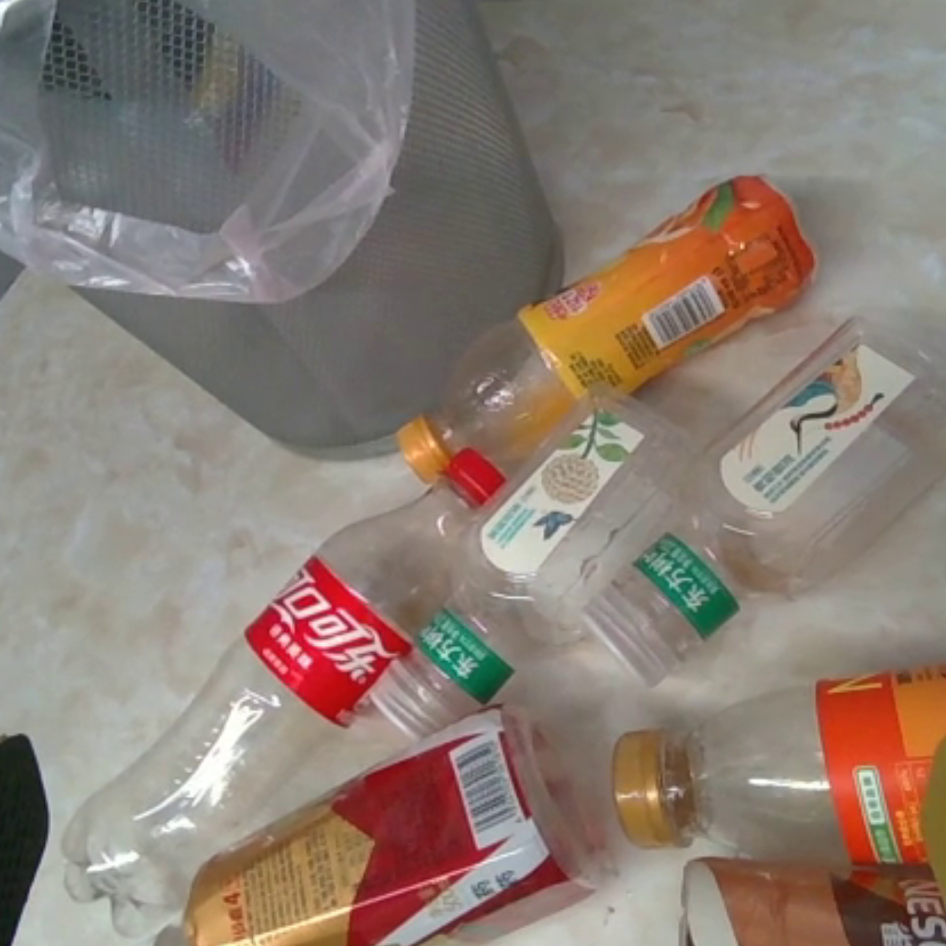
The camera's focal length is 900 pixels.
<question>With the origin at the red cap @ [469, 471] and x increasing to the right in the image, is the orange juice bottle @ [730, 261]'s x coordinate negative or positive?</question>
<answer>positive</answer>
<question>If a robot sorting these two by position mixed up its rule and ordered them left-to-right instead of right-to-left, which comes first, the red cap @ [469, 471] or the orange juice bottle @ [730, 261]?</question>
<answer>the red cap</answer>
